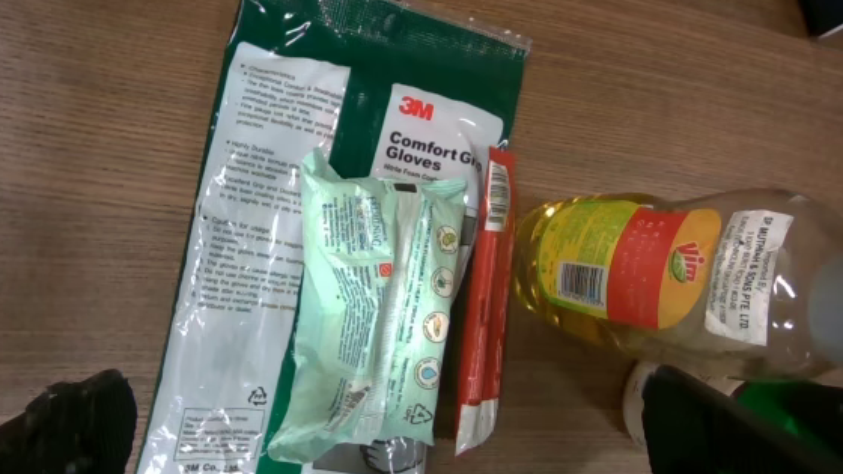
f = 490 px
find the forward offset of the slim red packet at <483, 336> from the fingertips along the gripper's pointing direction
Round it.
Along where the gripper points, the separation between its tips and the slim red packet at <483, 336> is 11 cm.

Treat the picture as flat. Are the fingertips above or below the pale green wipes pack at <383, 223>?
The fingertips appear below the pale green wipes pack at <383, 223> in the picture.

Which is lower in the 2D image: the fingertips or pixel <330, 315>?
The fingertips are lower in the 2D image.

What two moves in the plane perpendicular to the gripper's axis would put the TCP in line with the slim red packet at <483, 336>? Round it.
The alignment correction needed for the slim red packet at <483, 336> in the gripper frame is 4 cm to the right and 8 cm down.

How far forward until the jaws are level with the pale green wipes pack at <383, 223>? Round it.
Along where the gripper points, the separation between its tips and the pale green wipes pack at <383, 223> is 10 cm.

